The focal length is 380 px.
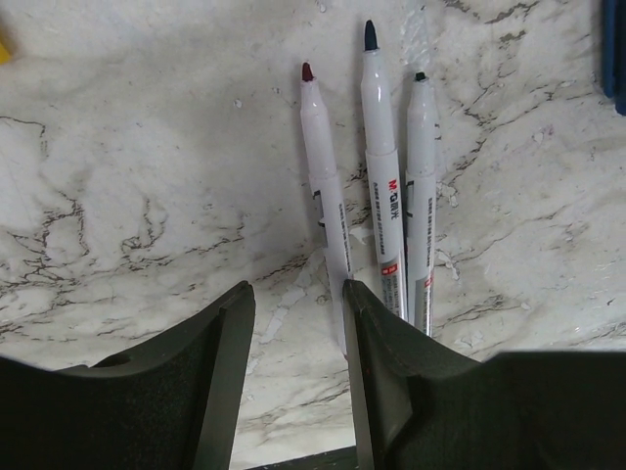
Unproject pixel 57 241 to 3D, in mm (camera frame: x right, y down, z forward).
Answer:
(-94, 0, 138)

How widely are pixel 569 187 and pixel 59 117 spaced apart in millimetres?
172

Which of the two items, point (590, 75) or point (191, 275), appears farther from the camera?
point (191, 275)

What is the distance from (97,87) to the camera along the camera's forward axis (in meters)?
0.11

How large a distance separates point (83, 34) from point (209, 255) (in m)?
0.08

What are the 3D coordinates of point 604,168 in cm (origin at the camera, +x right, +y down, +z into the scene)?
(10.3, -2.5, 13.6)

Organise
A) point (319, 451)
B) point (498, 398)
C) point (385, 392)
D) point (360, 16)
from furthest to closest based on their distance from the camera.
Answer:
point (319, 451) > point (360, 16) > point (385, 392) > point (498, 398)

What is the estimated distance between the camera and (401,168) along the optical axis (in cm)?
12.7

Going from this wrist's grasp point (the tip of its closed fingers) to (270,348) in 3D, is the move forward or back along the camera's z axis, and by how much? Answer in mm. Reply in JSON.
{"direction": "forward", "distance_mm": 36}

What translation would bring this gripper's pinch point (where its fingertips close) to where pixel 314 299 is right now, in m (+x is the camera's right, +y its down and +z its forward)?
(0.006, 0.007, 0.017)

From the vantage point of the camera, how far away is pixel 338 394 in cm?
21.5

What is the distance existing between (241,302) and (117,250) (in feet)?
0.19

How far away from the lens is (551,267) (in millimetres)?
165

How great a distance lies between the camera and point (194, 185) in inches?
5.05

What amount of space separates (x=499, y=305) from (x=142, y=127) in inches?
6.49

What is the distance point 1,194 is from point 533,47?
0.17m

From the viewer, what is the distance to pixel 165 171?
124 mm

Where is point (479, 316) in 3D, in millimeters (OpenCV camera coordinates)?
(78, 36, 182)

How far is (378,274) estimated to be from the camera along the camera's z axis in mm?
160

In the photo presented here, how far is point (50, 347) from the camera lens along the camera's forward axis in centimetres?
17.3

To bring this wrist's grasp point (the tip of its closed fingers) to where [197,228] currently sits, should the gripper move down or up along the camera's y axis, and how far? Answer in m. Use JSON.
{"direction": "up", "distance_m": 0.023}

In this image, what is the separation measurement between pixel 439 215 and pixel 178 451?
0.372ft

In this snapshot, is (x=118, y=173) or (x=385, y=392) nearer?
(x=385, y=392)

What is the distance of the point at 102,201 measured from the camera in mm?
129

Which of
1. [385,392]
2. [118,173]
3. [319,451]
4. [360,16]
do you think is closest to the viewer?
[385,392]

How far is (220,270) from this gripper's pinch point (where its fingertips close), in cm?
3.2

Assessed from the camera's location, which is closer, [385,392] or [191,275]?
[385,392]
